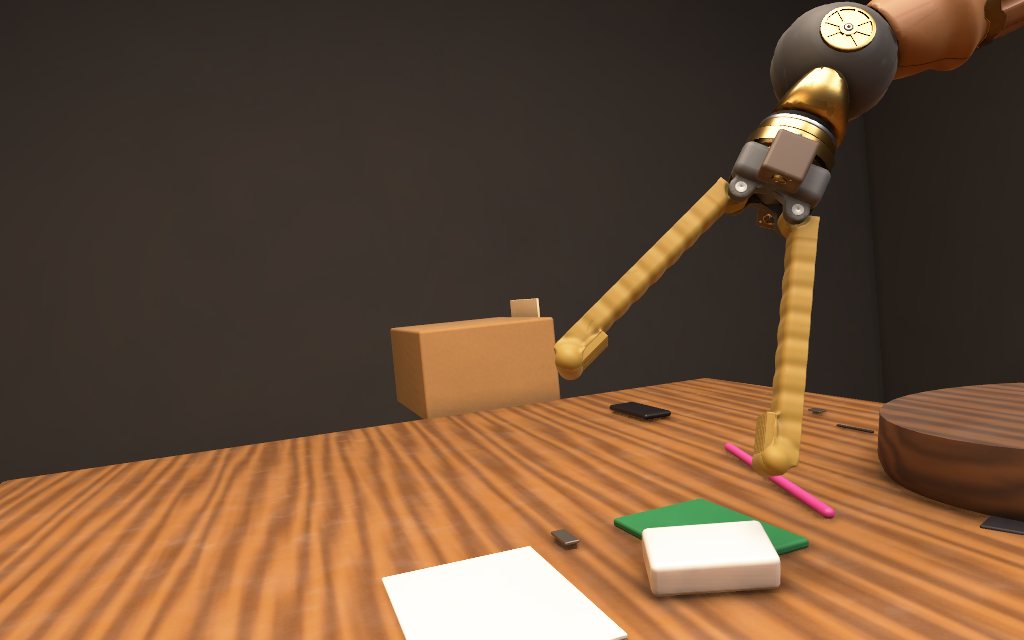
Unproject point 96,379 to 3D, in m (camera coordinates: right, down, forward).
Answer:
(-1.528, 0.219, 2.572)

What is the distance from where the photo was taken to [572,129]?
3176mm

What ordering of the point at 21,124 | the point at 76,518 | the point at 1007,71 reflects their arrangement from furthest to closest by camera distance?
the point at 1007,71 > the point at 21,124 > the point at 76,518

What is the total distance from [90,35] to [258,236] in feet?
3.013

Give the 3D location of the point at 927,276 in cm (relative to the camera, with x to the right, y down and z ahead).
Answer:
(204.6, -21.4, 344.4)

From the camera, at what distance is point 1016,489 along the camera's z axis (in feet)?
1.851

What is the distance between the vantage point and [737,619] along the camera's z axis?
454 mm

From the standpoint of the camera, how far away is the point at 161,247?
2639 mm

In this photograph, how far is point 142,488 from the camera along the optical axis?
0.984m

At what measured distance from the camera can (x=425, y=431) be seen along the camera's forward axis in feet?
3.998

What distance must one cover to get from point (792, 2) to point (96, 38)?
3170 millimetres

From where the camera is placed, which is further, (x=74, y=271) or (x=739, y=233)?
(x=739, y=233)

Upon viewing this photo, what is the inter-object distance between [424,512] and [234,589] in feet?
0.708

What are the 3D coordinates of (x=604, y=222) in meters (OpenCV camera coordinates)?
(0.427, -0.450, 3.229)

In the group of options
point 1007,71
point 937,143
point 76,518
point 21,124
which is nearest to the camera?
point 76,518

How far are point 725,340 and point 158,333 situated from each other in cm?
251.6

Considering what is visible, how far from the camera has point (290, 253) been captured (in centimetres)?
278.8

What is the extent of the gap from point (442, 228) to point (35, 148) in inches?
59.32

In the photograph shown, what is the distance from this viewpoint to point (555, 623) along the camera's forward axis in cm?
46.5

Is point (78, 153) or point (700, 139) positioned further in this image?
point (700, 139)

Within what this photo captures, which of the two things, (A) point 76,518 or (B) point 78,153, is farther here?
(B) point 78,153

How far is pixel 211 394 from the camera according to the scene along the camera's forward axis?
2.697 m

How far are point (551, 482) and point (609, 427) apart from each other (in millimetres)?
307
